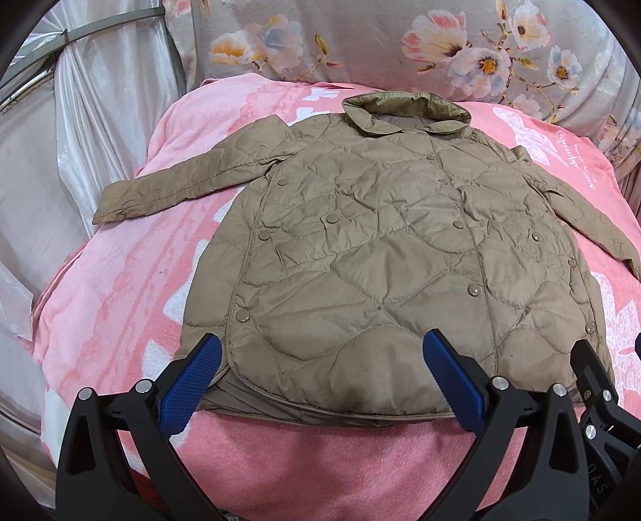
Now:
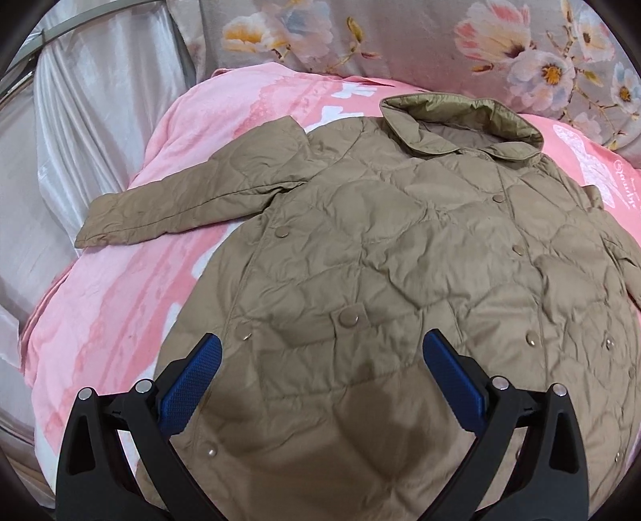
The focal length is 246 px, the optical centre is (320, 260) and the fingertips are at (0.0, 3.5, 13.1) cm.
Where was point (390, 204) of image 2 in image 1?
[351, 162]
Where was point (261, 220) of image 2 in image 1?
[266, 178]
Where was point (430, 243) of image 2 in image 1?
[378, 177]
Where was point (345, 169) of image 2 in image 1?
[319, 146]
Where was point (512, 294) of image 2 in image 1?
[437, 200]
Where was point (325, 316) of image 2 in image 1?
[317, 219]
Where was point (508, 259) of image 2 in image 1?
[431, 183]
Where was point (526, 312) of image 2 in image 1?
[450, 211]
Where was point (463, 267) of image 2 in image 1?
[399, 186]
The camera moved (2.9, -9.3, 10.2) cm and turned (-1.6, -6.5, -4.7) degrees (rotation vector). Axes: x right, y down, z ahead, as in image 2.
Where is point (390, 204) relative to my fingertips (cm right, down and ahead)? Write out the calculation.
Match in image 1: (351, 162)
Lens distortion: too large to triangulate
Depth by eye ≈ 22.0 cm
Right of the camera ≈ 6.6 cm
Down from the camera ≈ -5.2 cm
Offset = (right, down, depth) − fingertips = (6.6, -5.2, 22.0) − (0.0, 3.5, 13.1) = (6.6, -8.7, 8.9) cm
Would closing now pinch that exact spot? no
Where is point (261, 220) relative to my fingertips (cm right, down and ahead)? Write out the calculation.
Match in image 1: (266, 178)
Lens distortion: too large to triangulate
Depth by eye ≈ 23.5 cm
Right of the camera ≈ -5.8 cm
Down from the camera ≈ -3.9 cm
Offset = (right, down, depth) − fingertips = (-5.8, -3.9, 23.5) − (0.0, 3.5, 13.1) = (-5.8, -7.4, 10.4) cm
Would closing now pinch that exact spot? no
